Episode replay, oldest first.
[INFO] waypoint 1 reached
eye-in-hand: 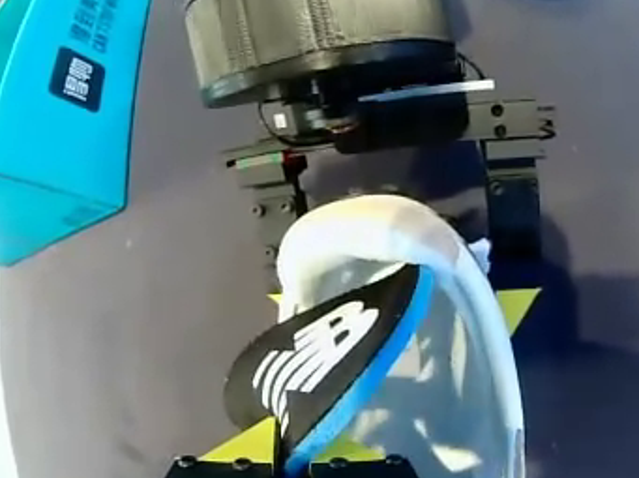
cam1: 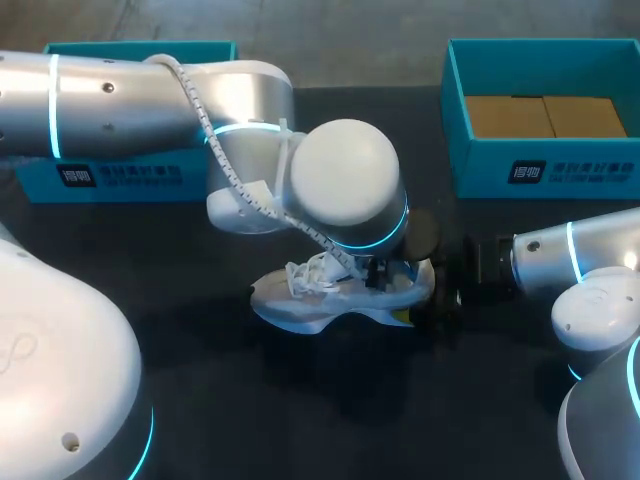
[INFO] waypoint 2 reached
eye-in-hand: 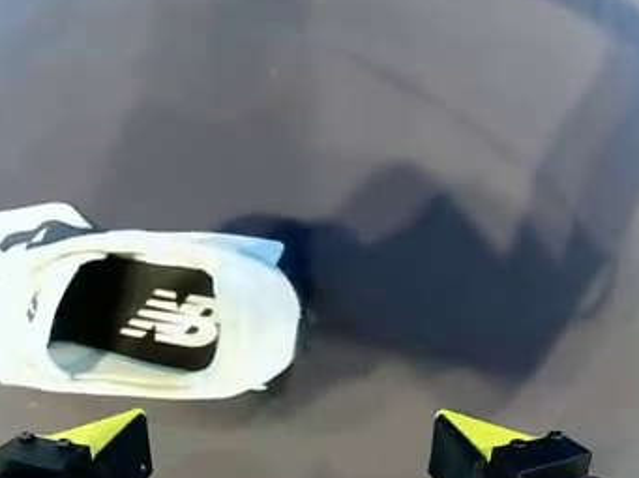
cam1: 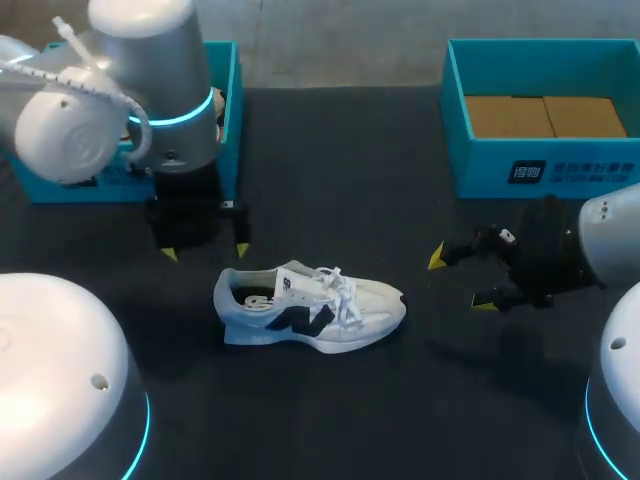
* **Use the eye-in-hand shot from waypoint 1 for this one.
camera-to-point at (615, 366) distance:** 6.0 inches.
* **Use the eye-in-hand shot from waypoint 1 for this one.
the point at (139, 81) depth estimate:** 13.8 inches.
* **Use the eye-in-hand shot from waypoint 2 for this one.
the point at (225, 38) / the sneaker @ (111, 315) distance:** 8.1 inches.
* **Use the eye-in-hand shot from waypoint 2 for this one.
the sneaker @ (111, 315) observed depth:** 7.8 inches.
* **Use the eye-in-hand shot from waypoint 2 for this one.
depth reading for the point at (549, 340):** 9.9 inches.
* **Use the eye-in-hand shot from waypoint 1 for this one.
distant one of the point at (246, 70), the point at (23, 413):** The point at (23, 413).
